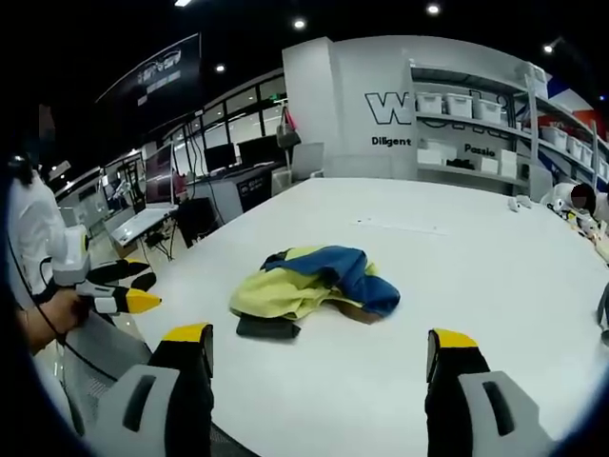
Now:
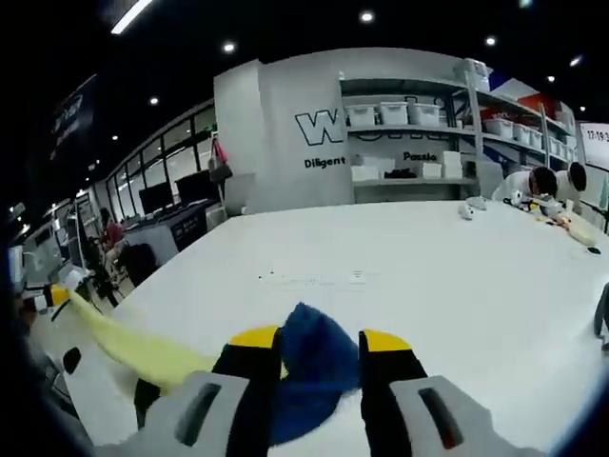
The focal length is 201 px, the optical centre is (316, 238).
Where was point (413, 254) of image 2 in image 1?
[472, 224]
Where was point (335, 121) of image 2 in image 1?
[403, 104]
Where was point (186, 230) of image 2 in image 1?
[251, 189]
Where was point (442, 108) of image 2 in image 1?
[503, 106]
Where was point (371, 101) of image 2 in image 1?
[438, 90]
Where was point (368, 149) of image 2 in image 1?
[433, 135]
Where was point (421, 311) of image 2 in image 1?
[478, 257]
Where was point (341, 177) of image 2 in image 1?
[406, 157]
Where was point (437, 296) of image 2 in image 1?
[488, 252]
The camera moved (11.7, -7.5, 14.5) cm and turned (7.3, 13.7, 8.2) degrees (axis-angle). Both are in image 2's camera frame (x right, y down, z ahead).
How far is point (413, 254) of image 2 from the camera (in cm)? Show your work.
In image 1: (472, 224)
Lens distortion: too large to triangulate
Estimated depth: about 46.0 cm
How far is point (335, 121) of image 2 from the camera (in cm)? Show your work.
In image 1: (403, 104)
Lens distortion: too large to triangulate
Estimated depth: about 222.5 cm
